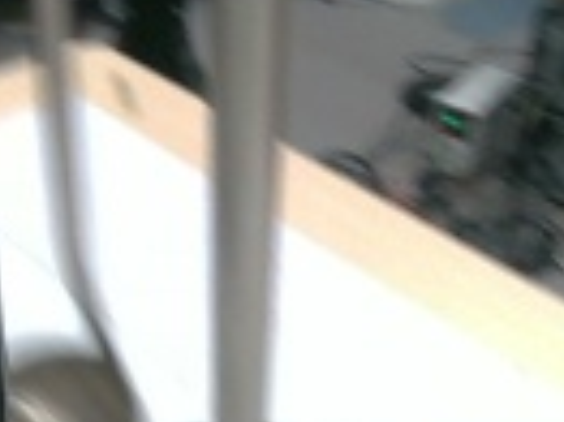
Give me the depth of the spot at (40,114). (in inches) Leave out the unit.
26.0

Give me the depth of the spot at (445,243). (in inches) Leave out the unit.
22.5

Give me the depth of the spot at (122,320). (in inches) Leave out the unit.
19.0

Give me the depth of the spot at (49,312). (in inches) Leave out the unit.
19.1

